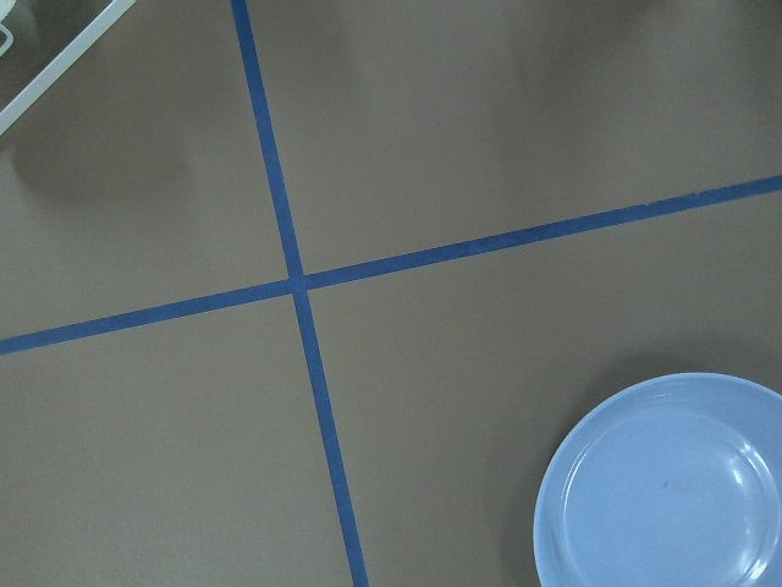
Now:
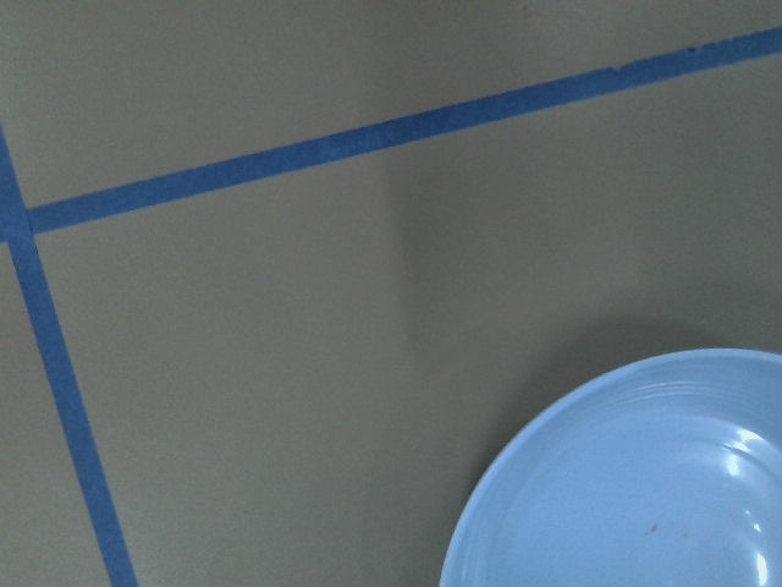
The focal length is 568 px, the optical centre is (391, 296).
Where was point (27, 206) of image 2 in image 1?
[305, 273]
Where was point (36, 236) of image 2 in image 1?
[308, 291]
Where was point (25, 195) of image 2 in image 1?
[304, 267]
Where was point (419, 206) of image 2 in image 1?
[527, 281]
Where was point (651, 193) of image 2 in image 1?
[668, 279]
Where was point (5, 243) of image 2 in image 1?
[291, 294]
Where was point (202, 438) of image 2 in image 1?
[393, 412]
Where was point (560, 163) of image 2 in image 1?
[612, 259]
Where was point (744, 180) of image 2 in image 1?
[726, 272]
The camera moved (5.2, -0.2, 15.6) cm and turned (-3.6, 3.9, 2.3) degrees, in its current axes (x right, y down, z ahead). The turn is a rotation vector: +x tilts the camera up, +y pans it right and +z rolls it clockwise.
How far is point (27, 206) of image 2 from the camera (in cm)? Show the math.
Same point in image 1: (305, 273)
Lens distortion: small
Without the rotation = (305, 273) rotated by (3.6, -3.9, -2.3) degrees = (263, 241)
Disparity in x = 263 - 27 = 236 px
Pixels from centre = 263 - 391 = -128 px
Depth = (focal length * move right - pixels from centre * move ahead) / disparity = (568 * 5.2 - (-128) * 15.6) / 236 = (2953.6 - (-1996.8)) / 236 = 4950.4 / 236 = 21.0 cm
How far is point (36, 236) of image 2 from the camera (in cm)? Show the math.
Same point in image 1: (308, 291)
Lens distortion: small
Without the rotation = (308, 291) rotated by (3.6, -3.9, -2.3) degrees = (267, 259)
Disparity in x = 267 - 36 = 231 px
Pixels from centre = 267 - 391 = -124 px
Depth = (focal length * move right - pixels from centre * move ahead) / disparity = (568 * 5.2 - (-124) * 15.6) / 231 = (2953.6 - (-1934.4)) / 231 = 4888 / 231 = 21.2 cm
